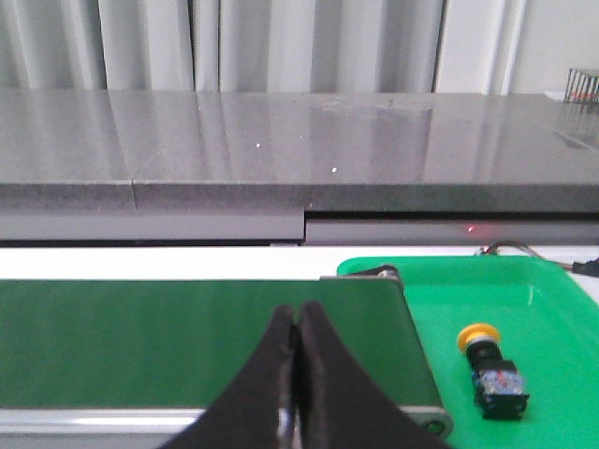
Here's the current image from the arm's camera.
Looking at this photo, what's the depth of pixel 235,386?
76 millimeters
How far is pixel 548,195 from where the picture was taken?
604 millimeters
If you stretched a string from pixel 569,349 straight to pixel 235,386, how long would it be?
478 millimeters
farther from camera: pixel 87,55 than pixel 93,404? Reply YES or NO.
YES
